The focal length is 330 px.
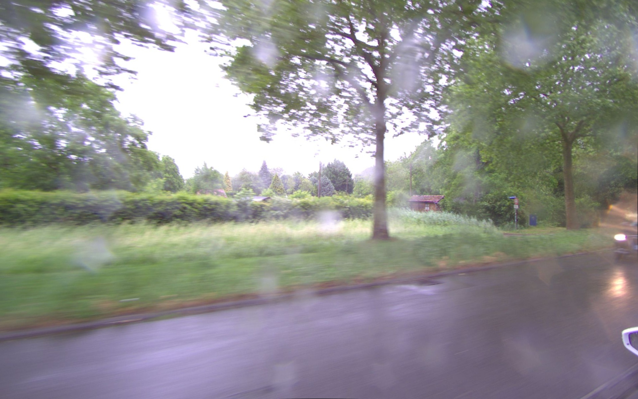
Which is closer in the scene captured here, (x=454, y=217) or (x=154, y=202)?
(x=154, y=202)

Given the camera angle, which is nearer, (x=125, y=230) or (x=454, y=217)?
(x=125, y=230)

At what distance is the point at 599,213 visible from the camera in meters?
46.3

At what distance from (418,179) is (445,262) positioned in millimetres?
74381

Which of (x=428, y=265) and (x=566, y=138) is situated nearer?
(x=428, y=265)

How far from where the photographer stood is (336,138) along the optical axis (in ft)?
61.6

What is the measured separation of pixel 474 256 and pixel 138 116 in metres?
25.4

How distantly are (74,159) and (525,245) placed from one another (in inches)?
943

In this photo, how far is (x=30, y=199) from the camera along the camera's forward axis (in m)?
16.8

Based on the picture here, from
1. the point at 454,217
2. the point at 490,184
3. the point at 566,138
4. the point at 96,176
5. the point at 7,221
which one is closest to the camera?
the point at 7,221

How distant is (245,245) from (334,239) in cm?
521

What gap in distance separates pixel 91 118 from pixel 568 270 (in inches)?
1008

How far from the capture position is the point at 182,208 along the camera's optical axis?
2077 centimetres

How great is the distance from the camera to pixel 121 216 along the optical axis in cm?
1889

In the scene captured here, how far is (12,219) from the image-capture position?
54.4 ft

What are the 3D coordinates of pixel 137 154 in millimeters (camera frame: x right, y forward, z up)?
(-13826, 24606, 3405)

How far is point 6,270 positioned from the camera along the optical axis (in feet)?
35.0

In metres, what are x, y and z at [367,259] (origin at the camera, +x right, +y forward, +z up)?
(1.01, 7.20, -1.22)

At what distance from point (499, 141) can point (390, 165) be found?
50.5 m

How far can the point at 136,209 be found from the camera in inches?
761

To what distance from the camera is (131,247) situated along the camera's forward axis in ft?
42.3

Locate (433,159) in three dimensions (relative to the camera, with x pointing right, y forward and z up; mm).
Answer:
(13163, 38449, 4832)

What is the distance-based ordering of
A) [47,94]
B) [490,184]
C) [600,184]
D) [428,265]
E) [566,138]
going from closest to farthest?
[428,265] → [47,94] → [566,138] → [490,184] → [600,184]
